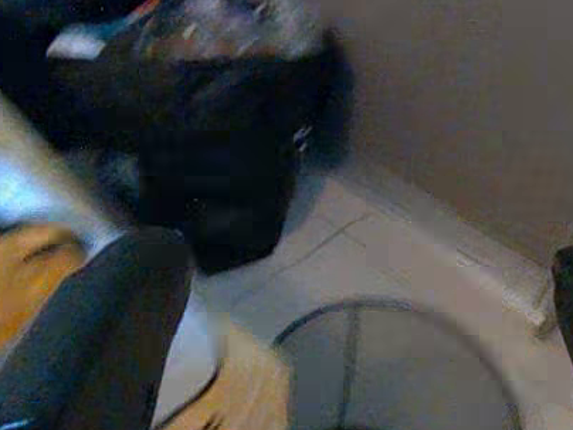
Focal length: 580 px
Does the spot at pixel x=153, y=335 lie farther from the camera than the spot at pixel x=196, y=173? True or false?
False.
Distance of the spot at pixel x=353, y=220 from camera < 200 cm? True or false?
True.
Is the spot at pixel x=379, y=111 more in the foreground than the spot at pixel x=122, y=65? True or false?
False.
Find the distance between the spot at pixel x=280, y=254 and the camera. Measure in cm. Tell me briefly.
About 95 cm.
What's the depth of the spot at pixel x=77, y=57 in this frame? Measure in cm. Tell me briefly.
85 cm from the camera.
